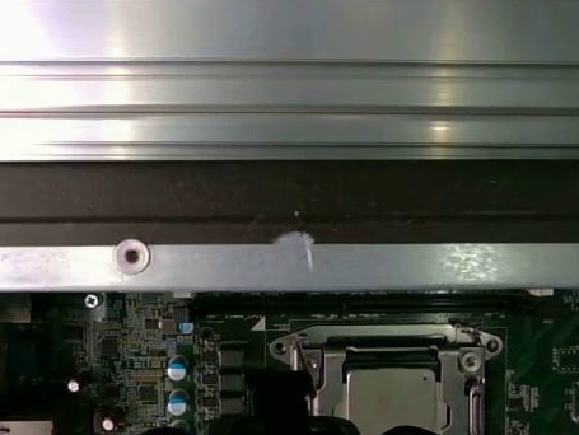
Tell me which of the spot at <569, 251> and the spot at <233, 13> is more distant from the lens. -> The spot at <233, 13> is the farther one.
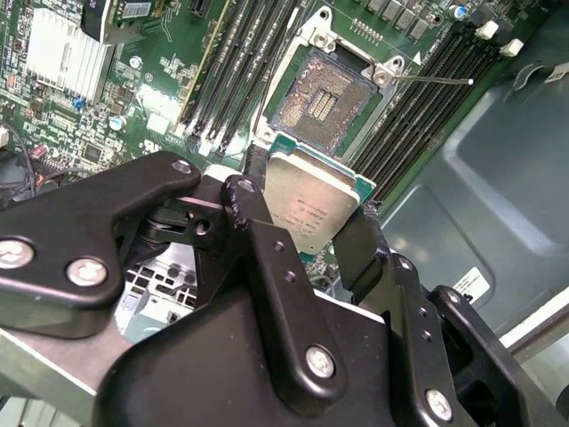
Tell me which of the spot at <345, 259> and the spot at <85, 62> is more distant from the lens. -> The spot at <85, 62> is the farther one.
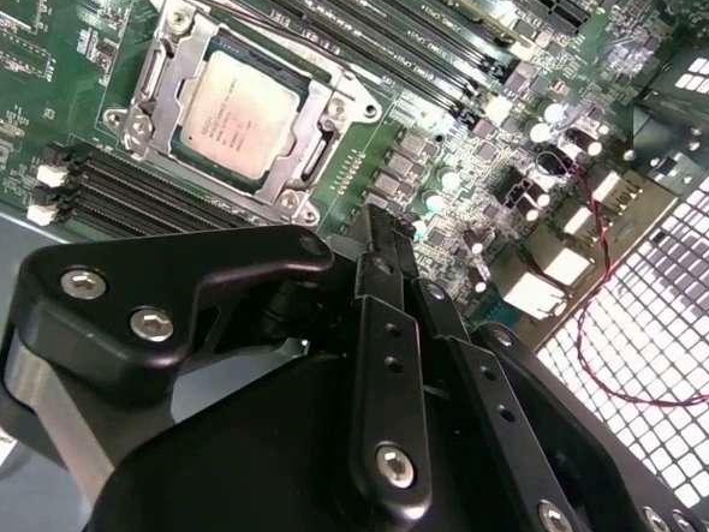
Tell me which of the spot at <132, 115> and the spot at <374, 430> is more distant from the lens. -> The spot at <132, 115> is the farther one.
